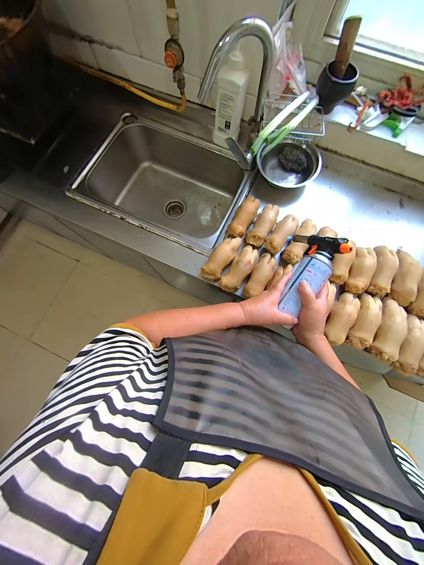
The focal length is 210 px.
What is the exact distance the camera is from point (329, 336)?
0.58 metres

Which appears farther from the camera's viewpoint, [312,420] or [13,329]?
[13,329]

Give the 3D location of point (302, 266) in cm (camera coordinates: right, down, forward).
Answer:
(19.2, -3.5, 43.5)

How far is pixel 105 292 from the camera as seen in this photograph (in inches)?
54.50

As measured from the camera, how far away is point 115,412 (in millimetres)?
184

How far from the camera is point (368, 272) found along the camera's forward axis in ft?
1.98

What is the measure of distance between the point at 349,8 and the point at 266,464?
3.302 ft

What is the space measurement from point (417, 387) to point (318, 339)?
1.06 meters

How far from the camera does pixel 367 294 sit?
62.4 centimetres

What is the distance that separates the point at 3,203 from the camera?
121.6 centimetres

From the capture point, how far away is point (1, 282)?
4.206ft

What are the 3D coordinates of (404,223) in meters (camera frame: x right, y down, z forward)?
(0.689, -0.211, 0.736)

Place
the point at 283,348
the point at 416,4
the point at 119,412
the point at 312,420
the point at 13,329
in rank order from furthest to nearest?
the point at 13,329, the point at 416,4, the point at 283,348, the point at 312,420, the point at 119,412

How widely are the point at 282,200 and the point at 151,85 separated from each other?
655mm

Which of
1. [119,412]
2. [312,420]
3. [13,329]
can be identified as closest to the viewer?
[119,412]

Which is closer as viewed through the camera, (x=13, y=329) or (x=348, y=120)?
(x=348, y=120)

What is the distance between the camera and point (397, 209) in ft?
2.39

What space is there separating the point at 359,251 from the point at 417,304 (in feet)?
0.73

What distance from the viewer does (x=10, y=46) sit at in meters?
0.47

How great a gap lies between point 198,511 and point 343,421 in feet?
0.63

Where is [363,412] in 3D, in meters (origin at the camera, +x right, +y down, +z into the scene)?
(0.201, 0.172, 0.273)

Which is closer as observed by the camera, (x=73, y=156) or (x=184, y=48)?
(x=184, y=48)

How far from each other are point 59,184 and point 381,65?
1.07 metres
